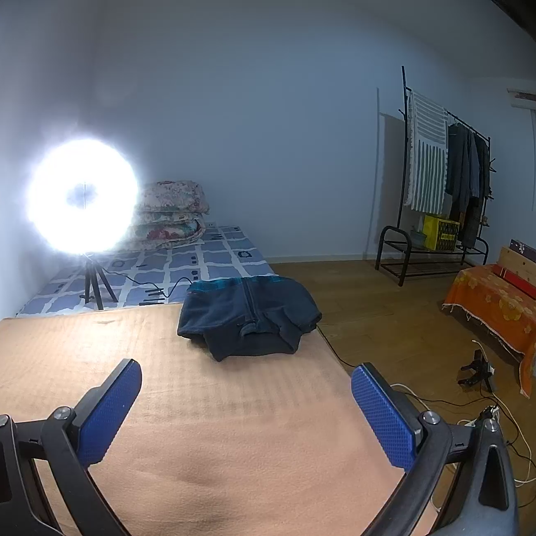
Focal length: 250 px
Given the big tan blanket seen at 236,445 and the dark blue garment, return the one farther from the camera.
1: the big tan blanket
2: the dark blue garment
2
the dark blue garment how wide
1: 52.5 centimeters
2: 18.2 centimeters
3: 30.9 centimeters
3
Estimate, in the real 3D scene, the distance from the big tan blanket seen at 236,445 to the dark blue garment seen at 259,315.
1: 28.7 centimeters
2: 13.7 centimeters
1
